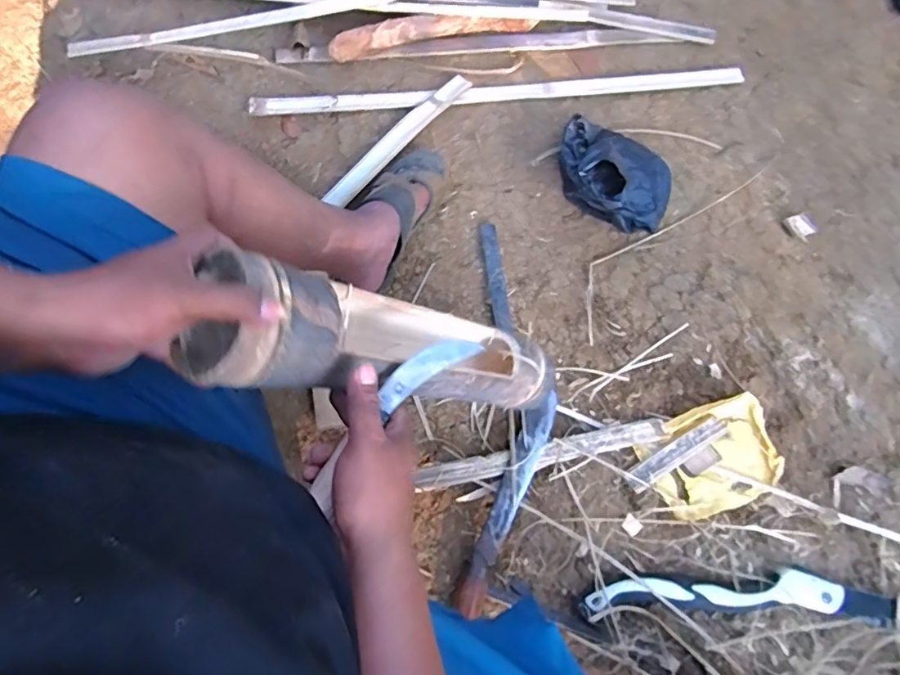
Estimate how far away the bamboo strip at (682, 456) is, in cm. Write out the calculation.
Edges: (627, 484), (726, 421)
Actual span ≈ 16.3 cm
Span in pixels = √((726 − 627)² + (484 − 421)²) = 117 px
Focal length ≈ 550 px
Distance from the camera = focal length × actual span / span in pixels = 550 × 16.3 / 117 = 76.6 cm
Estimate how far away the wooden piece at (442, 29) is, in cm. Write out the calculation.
Edges: (328, 54), (532, 19)
Actual span ≈ 37.8 cm
Span in pixels = √((532 − 328)² + (54 − 19)²) = 207 px
Distance from the camera = focal length × actual span / span in pixels = 550 × 37.8 / 207 = 100.4 cm
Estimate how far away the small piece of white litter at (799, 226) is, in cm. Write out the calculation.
Edges: (790, 216), (808, 237)
Actual span ≈ 4.7 cm
Span in pixels = √((808 − 790)² + (237 − 216)²) = 28 px
Distance from the camera = focal length × actual span / span in pixels = 550 × 4.7 / 28 = 92.3 cm
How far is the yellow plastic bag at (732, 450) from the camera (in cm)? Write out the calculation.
Edges: (652, 488), (771, 439)
Actual span ≈ 18.0 cm
Span in pixels = √((771 − 652)² + (488 − 439)²) = 129 px
Distance from the camera = focal length × actual span / span in pixels = 550 × 18.0 / 129 = 76.7 cm
